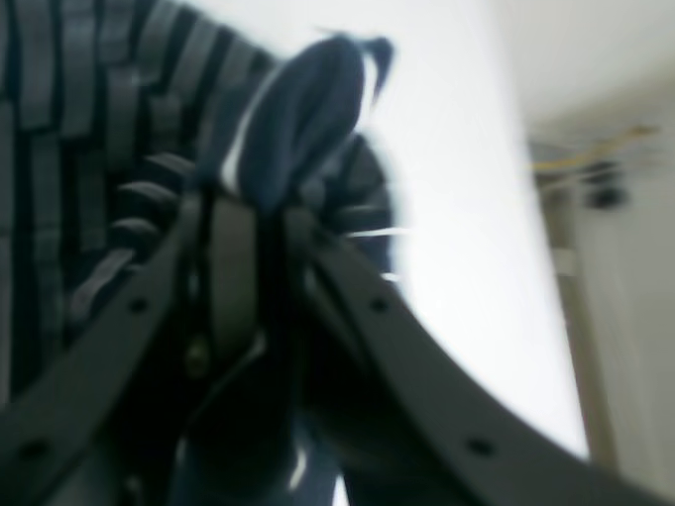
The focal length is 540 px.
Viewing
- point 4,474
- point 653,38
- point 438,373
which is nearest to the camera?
point 4,474

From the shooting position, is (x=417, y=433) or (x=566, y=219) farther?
(x=566, y=219)

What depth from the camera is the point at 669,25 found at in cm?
100.3

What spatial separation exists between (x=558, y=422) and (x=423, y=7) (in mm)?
340

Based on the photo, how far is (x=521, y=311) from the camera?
0.44 m

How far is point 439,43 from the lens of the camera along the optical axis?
1.484ft

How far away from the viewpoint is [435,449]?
2.34 inches

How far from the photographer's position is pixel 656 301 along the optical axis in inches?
50.36

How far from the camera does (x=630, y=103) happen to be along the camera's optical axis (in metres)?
1.26

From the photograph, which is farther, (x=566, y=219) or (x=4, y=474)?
(x=566, y=219)

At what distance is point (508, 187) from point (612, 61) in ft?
2.65

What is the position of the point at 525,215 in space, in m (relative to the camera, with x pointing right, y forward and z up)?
(0.147, 0.458, 0.030)

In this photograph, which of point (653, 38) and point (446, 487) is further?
point (653, 38)

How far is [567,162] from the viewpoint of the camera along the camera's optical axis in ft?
4.61

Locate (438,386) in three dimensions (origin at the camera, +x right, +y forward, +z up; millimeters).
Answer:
(12, 69, -16)

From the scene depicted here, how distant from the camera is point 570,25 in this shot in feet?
3.21

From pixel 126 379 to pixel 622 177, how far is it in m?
1.42

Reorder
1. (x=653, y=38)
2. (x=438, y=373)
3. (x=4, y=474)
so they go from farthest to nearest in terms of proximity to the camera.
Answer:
(x=653, y=38) > (x=438, y=373) > (x=4, y=474)

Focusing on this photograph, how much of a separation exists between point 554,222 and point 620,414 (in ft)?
1.53

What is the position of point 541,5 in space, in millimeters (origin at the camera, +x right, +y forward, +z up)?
(320, 922, 397)

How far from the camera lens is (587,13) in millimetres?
953

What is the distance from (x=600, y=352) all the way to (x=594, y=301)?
119 mm
